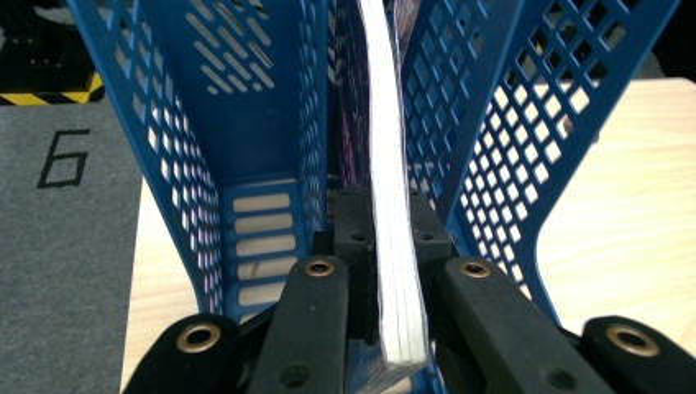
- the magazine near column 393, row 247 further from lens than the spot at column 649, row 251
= No
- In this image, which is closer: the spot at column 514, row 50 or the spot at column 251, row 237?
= spot at column 514, row 50
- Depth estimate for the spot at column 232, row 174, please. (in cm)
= 36.6
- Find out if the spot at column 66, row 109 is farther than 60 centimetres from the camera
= Yes
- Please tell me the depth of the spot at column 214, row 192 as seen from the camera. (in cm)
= 33.2
